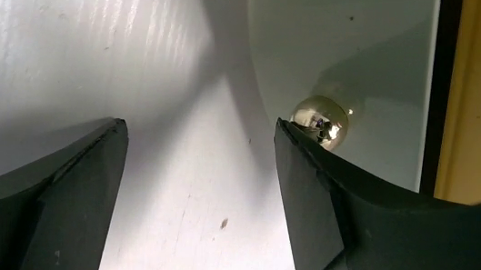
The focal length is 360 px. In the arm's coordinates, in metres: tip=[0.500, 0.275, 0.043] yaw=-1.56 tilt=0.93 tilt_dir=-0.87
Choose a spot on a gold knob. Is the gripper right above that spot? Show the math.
Gold knob: at (321, 122)
Spot straight below the gripper: (166, 112)
Offset right in the picture ≈ 0.018 m
Offset up in the picture ≈ 0.011 m, after correcting for the viewing angle (in raw pixels, the point is below the landing spot)
Picture right, in the arm's axes = (cos(yaw), sin(yaw)) = (cos(-1.56), sin(-1.56)) = (0.011, -1.000)
Picture up, in the arm's axes = (-sin(yaw), cos(yaw)) = (1.000, 0.011)
Move = offset right × picture right + offset up × picture up = 0.018 × (0.011, -1.000) + 0.011 × (1.000, 0.011) = (0.011, -0.018) m
Target = tip + move = (0.500, 0.275) + (0.011, -0.018) = (0.511, 0.257) m
Length of the move = √(0.011² + (-0.018)²) = 0.021 m
Lined up (within 0.02 m)? 0.021 ≥ 0.02, so no
